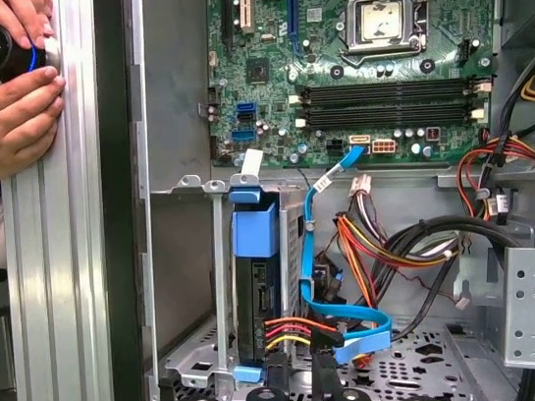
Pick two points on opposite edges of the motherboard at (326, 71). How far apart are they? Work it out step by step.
Physical size ≈ 24.7 cm
Opposite edges: (209, 71), (493, 71)
Size in pixels = 493 - 209 = 284 px
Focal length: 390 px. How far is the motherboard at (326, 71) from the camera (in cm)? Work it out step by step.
Depth = focal length * physical size / size in pixels = 390 * 24.7 / 284 = 33.9 cm
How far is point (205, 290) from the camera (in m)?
0.37
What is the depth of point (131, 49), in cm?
22.1
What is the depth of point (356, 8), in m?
0.33
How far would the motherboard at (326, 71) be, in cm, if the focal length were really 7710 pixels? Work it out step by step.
Depth = focal length * physical size / size in pixels = 7710 * 24.7 / 284 = 670.6 cm
